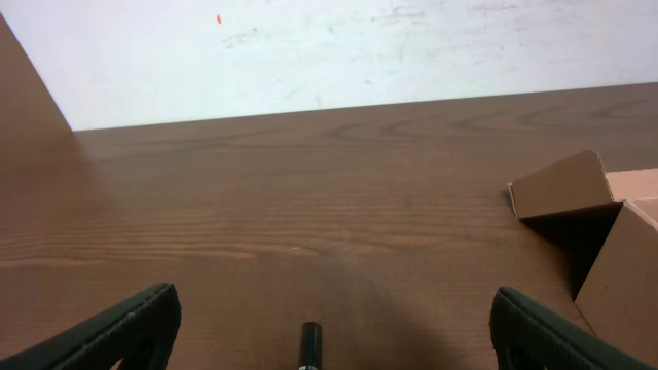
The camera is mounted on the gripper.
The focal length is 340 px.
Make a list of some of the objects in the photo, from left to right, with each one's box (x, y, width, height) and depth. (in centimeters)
- black marker: [298, 322, 24, 48], 23.2 cm
- brown cardboard box: [509, 150, 149, 216], 21.0 cm

